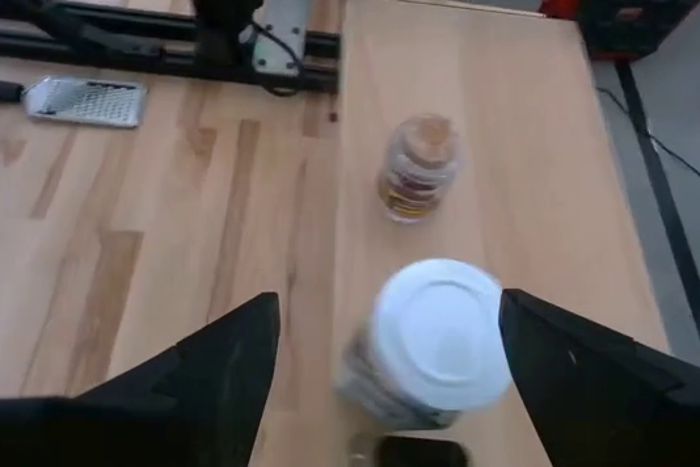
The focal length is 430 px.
Input: Comparing closeness to the camera, which of these claims is a mistake: the jar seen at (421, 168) is nearer or the white lid is nearer?
Output: the jar is nearer
Input: Comparing closeness to the camera, which of these claims is a mistake: the jar is nearer or the white lid is nearer?
Output: the jar is nearer
